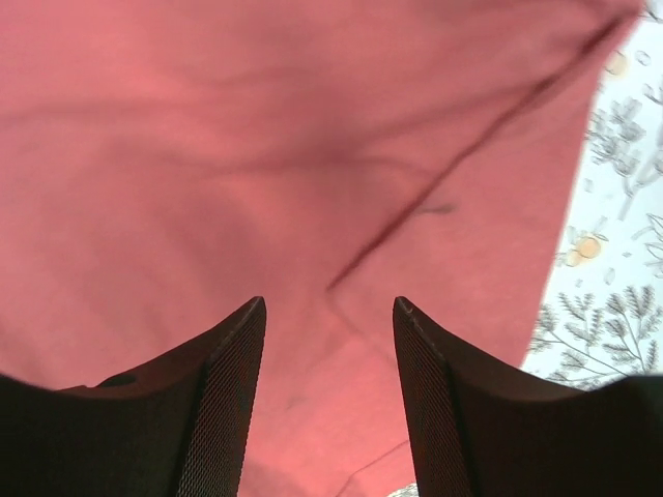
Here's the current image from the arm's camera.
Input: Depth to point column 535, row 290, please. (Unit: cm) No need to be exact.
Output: 23 centimetres
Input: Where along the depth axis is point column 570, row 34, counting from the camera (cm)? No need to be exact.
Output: 18 centimetres
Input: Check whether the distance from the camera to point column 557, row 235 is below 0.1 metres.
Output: no
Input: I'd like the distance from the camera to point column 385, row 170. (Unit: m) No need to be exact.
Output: 0.20 metres
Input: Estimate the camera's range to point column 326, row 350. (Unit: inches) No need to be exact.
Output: 9 inches
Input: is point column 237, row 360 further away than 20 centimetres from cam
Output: no
